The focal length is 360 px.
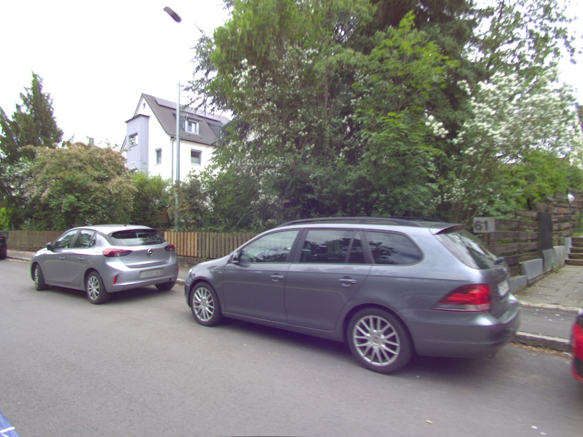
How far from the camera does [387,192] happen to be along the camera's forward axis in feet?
23.7

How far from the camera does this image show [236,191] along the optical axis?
37.9 ft

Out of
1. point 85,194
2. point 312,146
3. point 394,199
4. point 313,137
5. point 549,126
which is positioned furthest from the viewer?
point 85,194

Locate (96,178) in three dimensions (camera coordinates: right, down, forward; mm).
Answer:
(-8727, -1732, 15701)

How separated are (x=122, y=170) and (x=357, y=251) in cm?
1638

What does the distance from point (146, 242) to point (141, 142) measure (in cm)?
2665

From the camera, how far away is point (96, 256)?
635cm

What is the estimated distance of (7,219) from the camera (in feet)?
63.3

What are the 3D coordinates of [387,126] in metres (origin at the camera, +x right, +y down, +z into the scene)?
(1.74, -1.62, 6.75)

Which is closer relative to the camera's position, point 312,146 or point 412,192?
point 412,192

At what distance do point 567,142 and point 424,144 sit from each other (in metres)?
2.29

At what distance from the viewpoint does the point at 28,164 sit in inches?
663

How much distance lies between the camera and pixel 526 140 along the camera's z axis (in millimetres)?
6245

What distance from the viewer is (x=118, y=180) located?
15.0 m

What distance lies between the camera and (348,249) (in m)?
3.90

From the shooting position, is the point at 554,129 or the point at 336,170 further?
the point at 336,170

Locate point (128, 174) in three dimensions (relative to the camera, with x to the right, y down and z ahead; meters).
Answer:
(-7.58, -1.96, 16.38)

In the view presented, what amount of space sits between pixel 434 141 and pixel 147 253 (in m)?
6.17

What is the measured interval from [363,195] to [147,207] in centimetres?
1915

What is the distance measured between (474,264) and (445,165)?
7.20m

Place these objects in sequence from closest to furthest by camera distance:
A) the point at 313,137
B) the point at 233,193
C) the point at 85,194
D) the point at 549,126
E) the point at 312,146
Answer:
the point at 549,126
the point at 313,137
the point at 312,146
the point at 233,193
the point at 85,194

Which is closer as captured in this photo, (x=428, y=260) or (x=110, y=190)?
(x=428, y=260)

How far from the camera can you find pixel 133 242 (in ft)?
21.5
